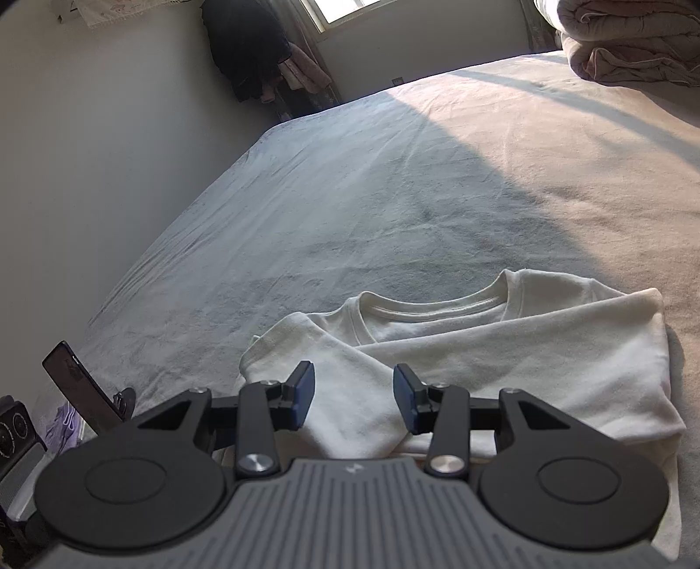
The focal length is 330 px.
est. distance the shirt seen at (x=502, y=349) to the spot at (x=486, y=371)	1.9 cm
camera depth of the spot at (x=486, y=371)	20.4 cm
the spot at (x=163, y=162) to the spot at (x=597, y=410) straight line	208.6 cm
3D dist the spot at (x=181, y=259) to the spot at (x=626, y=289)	85.1 cm
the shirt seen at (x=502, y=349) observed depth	20.6 cm
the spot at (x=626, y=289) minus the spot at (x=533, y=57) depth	-60.3 cm
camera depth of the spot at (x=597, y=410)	13.8 cm
